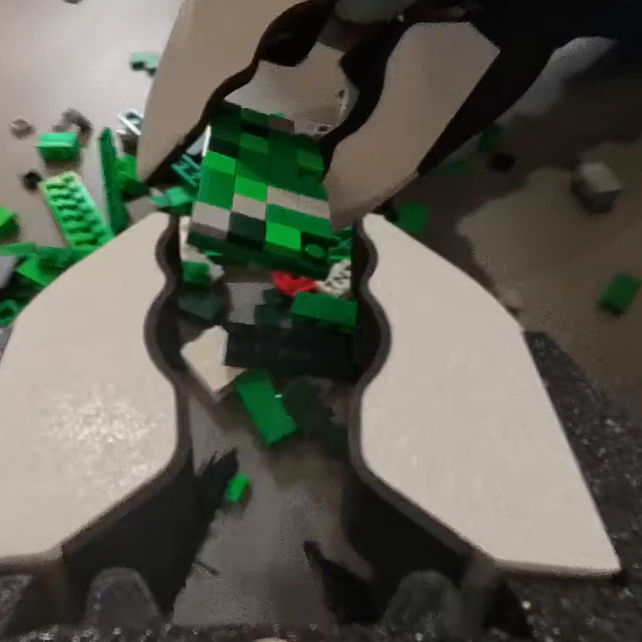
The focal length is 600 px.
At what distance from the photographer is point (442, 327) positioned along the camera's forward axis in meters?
0.097

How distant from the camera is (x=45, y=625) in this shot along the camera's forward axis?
66 millimetres

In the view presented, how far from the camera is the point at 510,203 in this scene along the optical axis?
0.799 ft

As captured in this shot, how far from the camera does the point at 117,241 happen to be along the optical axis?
0.110 m

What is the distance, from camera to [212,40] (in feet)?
0.475

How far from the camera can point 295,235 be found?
0.131 m

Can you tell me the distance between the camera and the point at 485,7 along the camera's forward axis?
16.1cm
